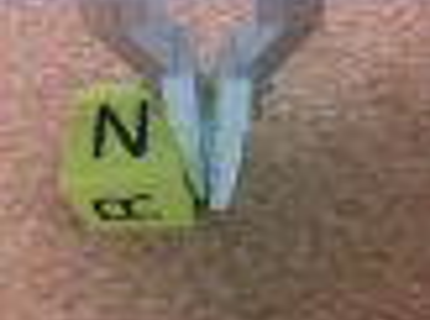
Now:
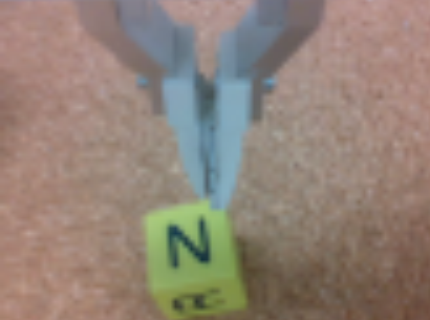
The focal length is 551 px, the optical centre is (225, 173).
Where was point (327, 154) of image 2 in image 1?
out of view
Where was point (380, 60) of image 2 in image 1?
out of view
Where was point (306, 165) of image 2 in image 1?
out of view
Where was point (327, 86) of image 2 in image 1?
out of view
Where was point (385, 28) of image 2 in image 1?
out of view
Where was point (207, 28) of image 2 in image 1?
out of view
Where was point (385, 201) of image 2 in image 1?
out of view
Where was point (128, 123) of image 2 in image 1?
out of view
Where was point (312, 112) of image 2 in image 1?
out of view
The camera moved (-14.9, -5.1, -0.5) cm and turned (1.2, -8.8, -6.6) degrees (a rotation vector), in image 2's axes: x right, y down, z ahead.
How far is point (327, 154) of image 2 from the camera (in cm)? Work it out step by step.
Match in image 1: out of view, so can't triangulate
Depth: about 26.1 cm
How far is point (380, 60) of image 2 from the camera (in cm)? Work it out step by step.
Match in image 1: out of view, so can't triangulate
Depth: about 28.7 cm
